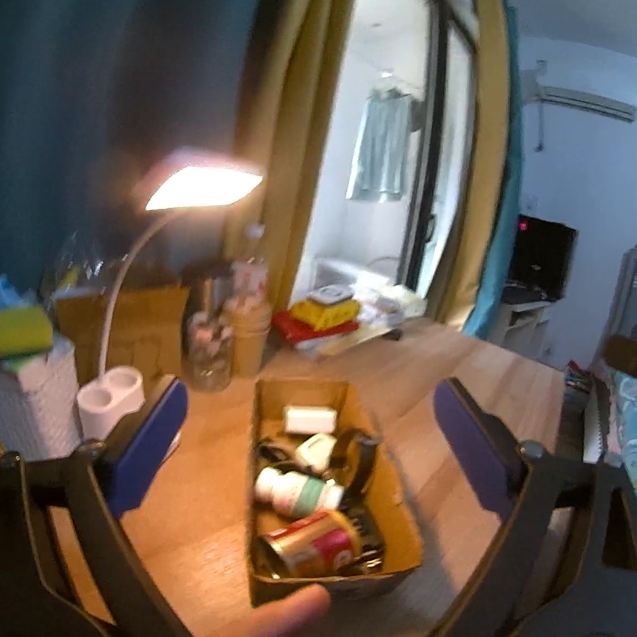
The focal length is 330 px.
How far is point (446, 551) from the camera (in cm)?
21.8
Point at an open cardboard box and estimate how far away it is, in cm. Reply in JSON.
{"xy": [397, 511], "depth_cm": 21.6}
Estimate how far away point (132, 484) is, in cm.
6.5
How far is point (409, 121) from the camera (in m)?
1.203
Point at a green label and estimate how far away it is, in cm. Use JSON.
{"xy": [300, 487], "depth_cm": 25.0}
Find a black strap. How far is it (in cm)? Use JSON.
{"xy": [357, 458], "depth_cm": 28.1}
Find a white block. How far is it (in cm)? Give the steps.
Position in the image: (310, 418)
Edges: (283, 420), (336, 420)
Span in pixels = 336 - 283 = 53 px
Actual span ~ 6.1 cm
Distance from the camera = focal length * actual span / span in pixels = 330 * 6.1 / 53 = 38.0 cm
